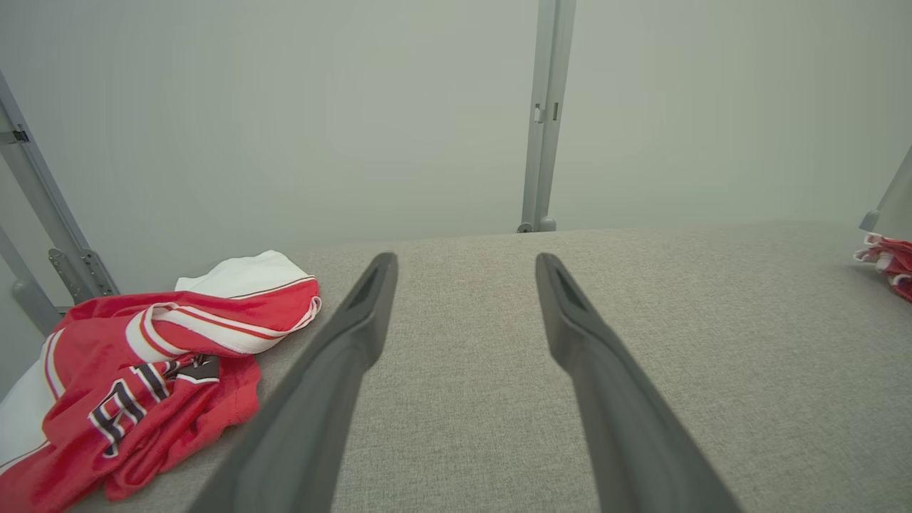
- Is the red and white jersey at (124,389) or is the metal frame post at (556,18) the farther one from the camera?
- The metal frame post
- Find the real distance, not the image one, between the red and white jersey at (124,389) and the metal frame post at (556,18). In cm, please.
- 76.6 centimetres
